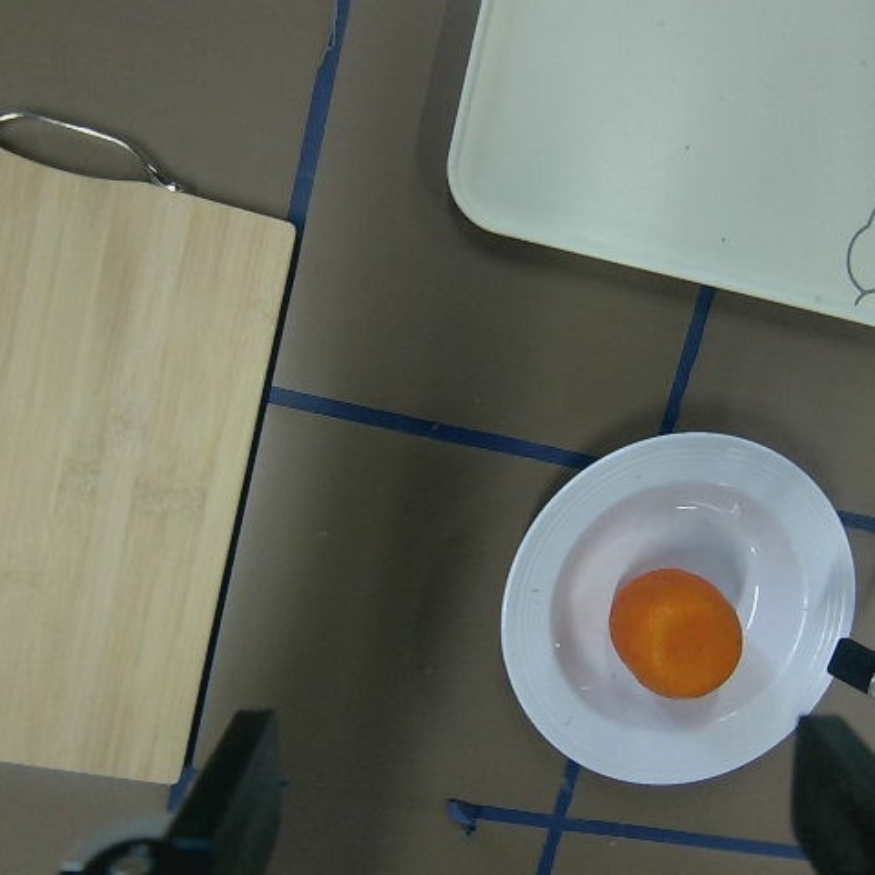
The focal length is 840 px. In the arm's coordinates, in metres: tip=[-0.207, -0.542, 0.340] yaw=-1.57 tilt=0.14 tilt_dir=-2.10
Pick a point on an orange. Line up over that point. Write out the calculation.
Orange: pixel (673, 624)
Spot straight below the gripper: (414, 437)
Offset right in the image ~ 0.139 m
Offset up in the image ~ -0.101 m
Image right, in the arm's axes = (cos(yaw), sin(yaw)) = (cos(-1.57), sin(-1.57)) = (0.001, -1.000)
Image up, in the arm's axes = (-sin(yaw), cos(yaw)) = (1.000, 0.001)
Move = offset right * image right + offset up * image up = 0.139 * (0.001, -1.000) + (-0.101) * (1.000, 0.001) = (-0.101, -0.139) m
Goal = tip + move = (-0.207, -0.542) + (-0.101, -0.139) = (-0.308, -0.681) m
Length of the move = sqrt((-0.101)**2 + (-0.139)**2) = 0.172 m
Lined up before the move (within 0.02 m)? 0.172 >= 0.02, so no
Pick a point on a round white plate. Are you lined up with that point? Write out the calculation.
Round white plate: pixel (715, 505)
Spot straight below the gripper: (414, 437)
Offset right in the image ~ 0.183 m
Offset up in the image ~ -0.047 m
Image right, in the arm's axes = (cos(yaw), sin(yaw)) = (cos(-1.57), sin(-1.57)) = (0.001, -1.000)
Image up, in the arm's axes = (-sin(yaw), cos(yaw)) = (1.000, 0.001)
Move = offset right * image right + offset up * image up = 0.183 * (0.001, -1.000) + (-0.047) * (1.000, 0.001) = (-0.047, -0.183) m
Goal = tip + move = (-0.207, -0.542) + (-0.047, -0.183) = (-0.254, -0.725) m
Length of the move = sqrt((-0.047)**2 + (-0.183)**2) = 0.189 m
Lined up (within 0.02 m)? 0.189 >= 0.02, so no
